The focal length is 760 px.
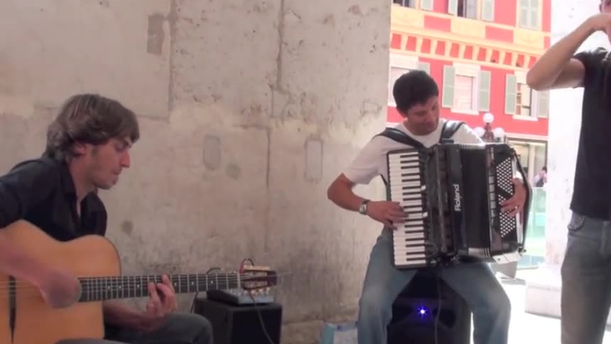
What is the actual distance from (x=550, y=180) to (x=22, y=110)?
12.8 ft

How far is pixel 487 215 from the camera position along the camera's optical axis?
3.07m

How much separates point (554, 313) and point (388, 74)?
94.8 inches

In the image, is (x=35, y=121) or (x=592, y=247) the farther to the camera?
(x=35, y=121)

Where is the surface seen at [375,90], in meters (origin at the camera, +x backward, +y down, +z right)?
(-4.37, -0.47, 0.40)

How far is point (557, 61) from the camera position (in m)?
2.32

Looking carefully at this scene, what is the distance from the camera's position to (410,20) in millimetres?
20796

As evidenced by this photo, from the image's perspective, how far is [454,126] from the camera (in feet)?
11.3

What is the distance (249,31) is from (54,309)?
6.45 ft

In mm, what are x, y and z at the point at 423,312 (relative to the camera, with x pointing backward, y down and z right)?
(-3229, 596, 500)

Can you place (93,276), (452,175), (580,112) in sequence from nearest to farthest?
(93,276) < (452,175) < (580,112)

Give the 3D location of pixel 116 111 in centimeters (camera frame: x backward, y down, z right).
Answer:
(-242, -19, -60)

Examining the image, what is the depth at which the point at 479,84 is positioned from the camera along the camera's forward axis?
2215 cm

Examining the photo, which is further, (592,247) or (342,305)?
(342,305)

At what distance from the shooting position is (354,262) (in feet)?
14.1

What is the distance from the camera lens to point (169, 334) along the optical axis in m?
2.54

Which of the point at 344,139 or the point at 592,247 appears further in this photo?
the point at 344,139

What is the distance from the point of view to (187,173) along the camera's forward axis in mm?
3638

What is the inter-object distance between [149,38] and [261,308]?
1.32 metres

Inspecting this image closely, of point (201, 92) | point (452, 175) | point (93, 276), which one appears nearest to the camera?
point (93, 276)

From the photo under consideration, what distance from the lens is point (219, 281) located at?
269cm

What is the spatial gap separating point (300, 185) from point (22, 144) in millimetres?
1468

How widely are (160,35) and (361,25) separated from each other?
126 cm
